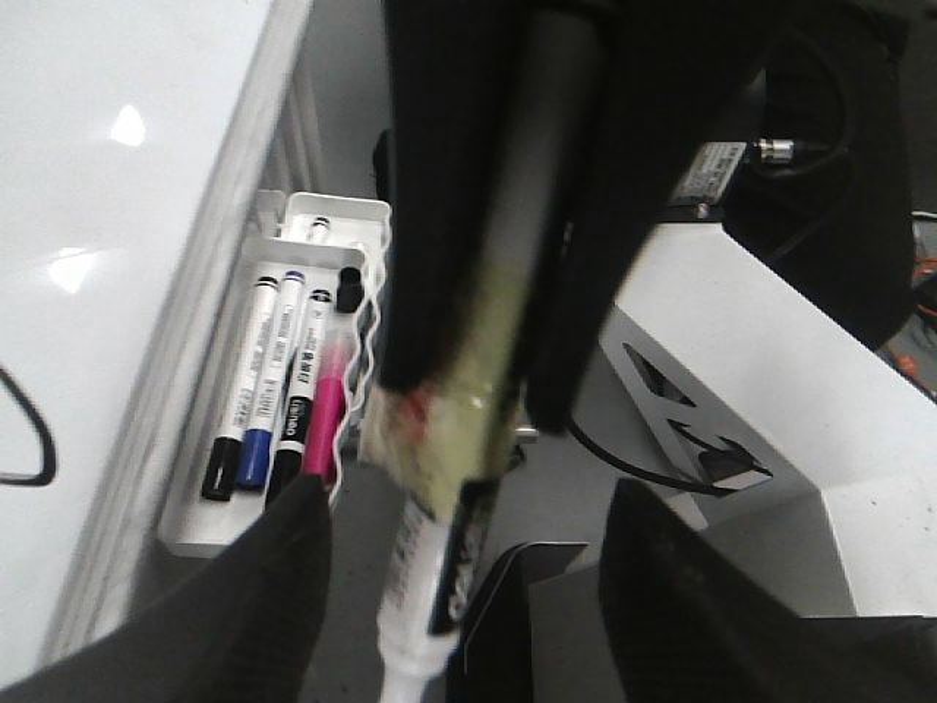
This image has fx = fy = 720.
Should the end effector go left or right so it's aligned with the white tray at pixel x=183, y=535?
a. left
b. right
a

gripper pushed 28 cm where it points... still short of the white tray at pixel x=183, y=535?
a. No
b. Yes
a

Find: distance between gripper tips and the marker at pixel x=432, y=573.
0.6 in

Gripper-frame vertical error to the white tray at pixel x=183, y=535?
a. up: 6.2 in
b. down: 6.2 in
b

